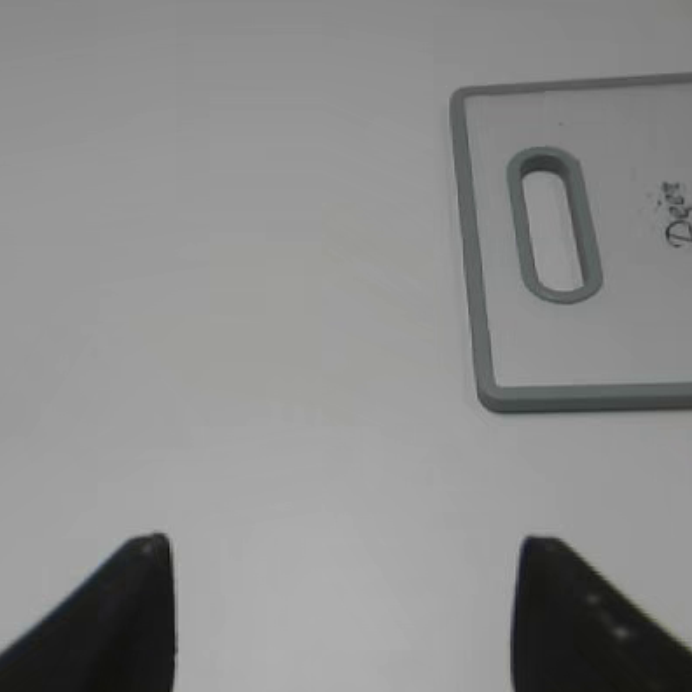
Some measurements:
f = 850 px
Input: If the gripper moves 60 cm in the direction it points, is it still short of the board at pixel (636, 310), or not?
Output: No
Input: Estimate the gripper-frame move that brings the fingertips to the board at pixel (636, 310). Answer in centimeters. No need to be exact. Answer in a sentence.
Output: Shift 15 cm right, 5 cm down and 30 cm forward.
